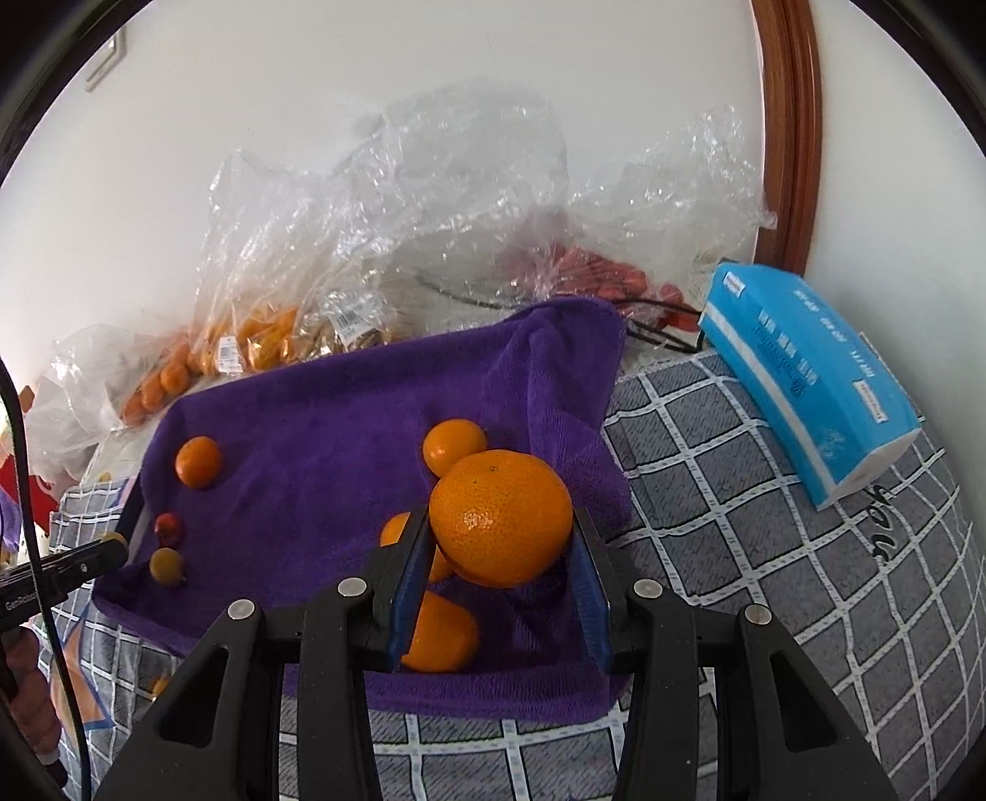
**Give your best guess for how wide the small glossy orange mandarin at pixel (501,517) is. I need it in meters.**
0.041

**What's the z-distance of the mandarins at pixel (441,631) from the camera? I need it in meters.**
0.119

